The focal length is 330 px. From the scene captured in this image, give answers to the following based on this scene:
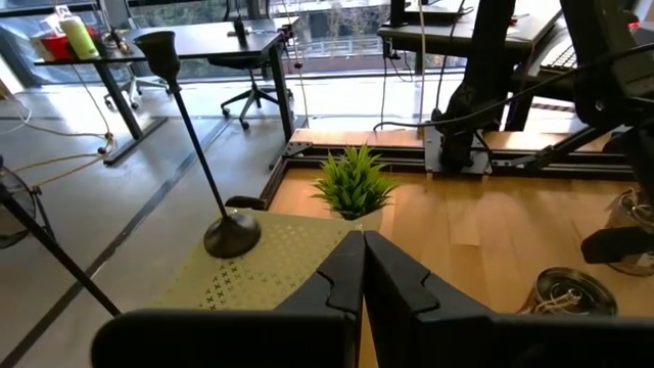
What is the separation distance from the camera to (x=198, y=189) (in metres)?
2.27

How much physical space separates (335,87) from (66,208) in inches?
95.97

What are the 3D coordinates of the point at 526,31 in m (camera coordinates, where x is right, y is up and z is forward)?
(0.549, 0.436, 0.912)

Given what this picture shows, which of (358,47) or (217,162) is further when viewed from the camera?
(358,47)

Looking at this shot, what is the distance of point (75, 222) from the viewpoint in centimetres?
209.9

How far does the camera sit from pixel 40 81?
13.691ft

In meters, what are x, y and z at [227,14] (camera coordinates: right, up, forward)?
(-1.020, 1.718, 3.266)

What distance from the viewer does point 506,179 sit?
0.66 metres

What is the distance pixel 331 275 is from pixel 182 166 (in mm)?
2716

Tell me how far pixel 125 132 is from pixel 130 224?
138.5 cm

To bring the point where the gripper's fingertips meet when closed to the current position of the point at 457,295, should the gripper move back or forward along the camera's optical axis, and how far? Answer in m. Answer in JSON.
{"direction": "back", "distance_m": 0.046}

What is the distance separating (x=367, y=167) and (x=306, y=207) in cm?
20.2

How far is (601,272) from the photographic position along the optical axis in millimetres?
473

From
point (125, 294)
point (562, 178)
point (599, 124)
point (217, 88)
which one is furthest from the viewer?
point (217, 88)

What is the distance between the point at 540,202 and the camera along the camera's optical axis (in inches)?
23.41

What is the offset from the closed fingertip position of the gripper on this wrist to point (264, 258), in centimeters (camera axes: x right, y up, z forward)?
(-8.5, -6.2, 26.9)

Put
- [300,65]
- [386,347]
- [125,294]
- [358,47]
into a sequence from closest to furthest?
[386,347] → [125,294] → [300,65] → [358,47]

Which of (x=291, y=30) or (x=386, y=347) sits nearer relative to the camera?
(x=386, y=347)

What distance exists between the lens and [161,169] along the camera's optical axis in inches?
99.23

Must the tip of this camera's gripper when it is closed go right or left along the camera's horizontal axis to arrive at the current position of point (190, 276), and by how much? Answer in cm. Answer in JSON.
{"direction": "left", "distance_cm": 16.5}

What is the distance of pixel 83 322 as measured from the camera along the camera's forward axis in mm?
1510

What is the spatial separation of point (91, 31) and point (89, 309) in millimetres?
1690

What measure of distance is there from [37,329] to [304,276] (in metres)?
1.83

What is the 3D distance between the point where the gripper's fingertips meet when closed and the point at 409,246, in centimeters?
46.2

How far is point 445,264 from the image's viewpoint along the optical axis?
0.51m

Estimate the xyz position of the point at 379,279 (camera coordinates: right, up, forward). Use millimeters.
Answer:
(12, -22, 79)

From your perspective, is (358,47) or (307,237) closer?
(307,237)
